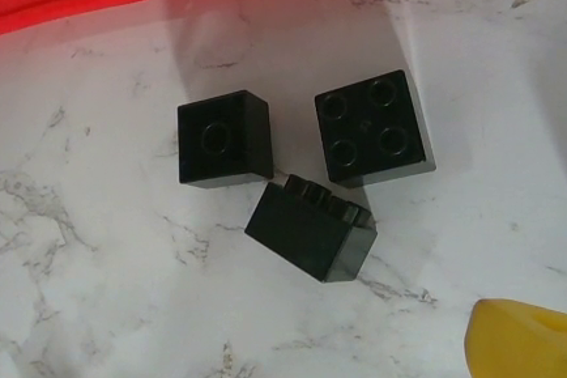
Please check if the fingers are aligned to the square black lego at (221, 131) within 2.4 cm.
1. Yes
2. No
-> 1. Yes
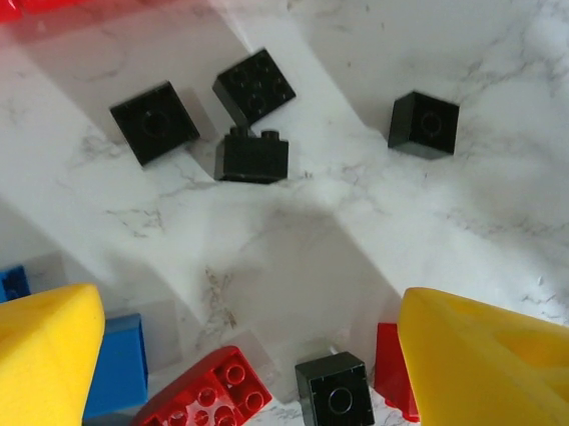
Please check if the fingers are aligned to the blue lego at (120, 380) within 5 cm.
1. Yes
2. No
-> 2. No
